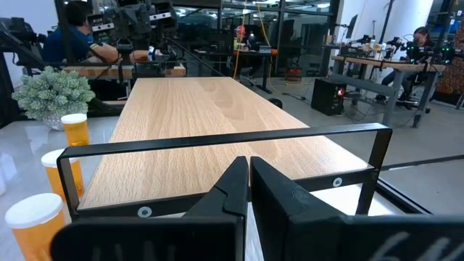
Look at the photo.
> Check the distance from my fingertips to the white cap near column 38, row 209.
24.5cm.
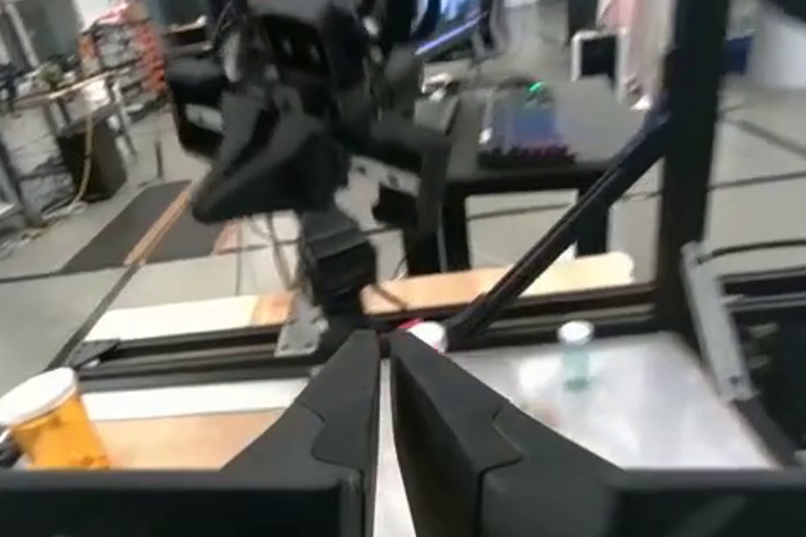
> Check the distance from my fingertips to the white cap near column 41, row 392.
29.4cm.
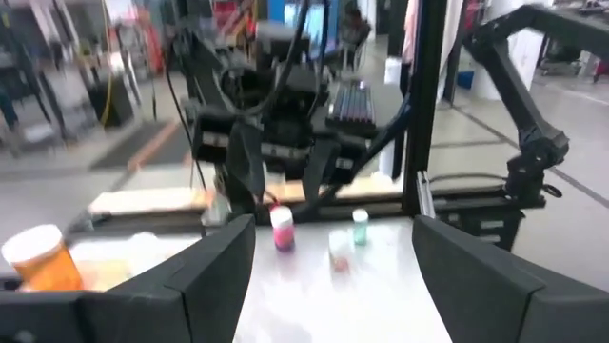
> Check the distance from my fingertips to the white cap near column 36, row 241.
34.0cm.
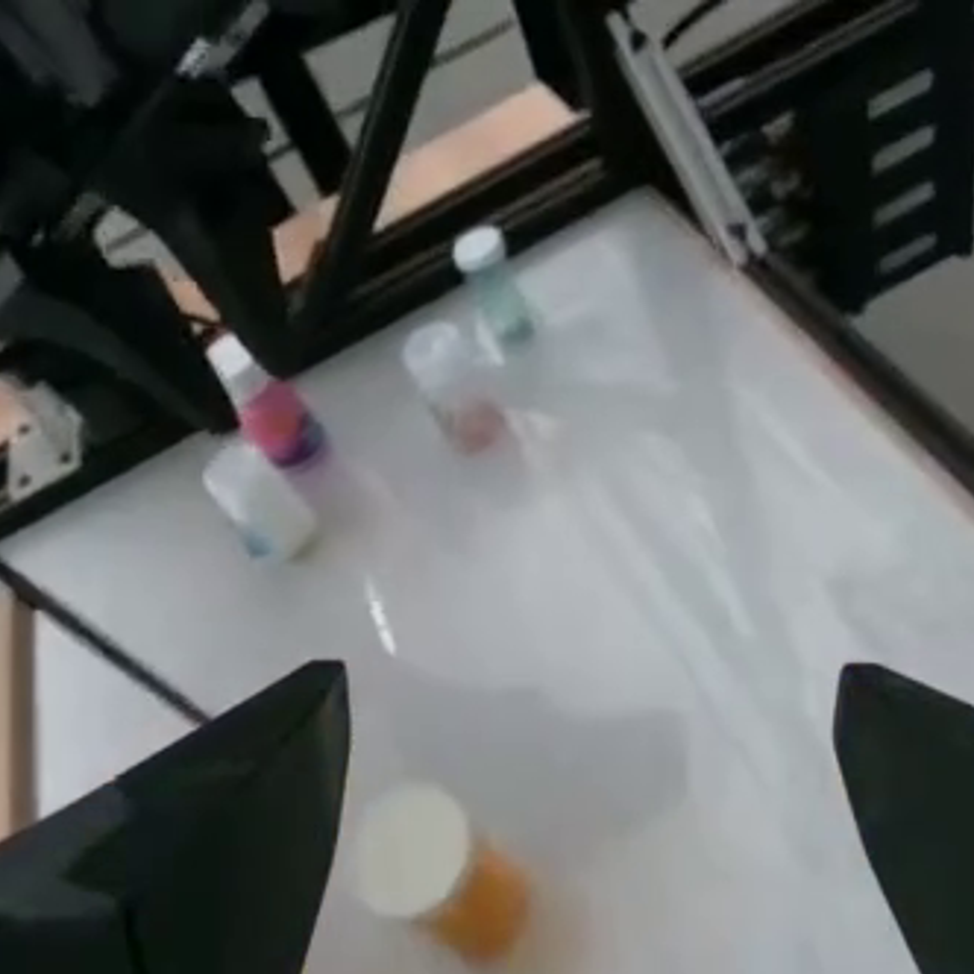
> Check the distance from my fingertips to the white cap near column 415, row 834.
22.6cm.
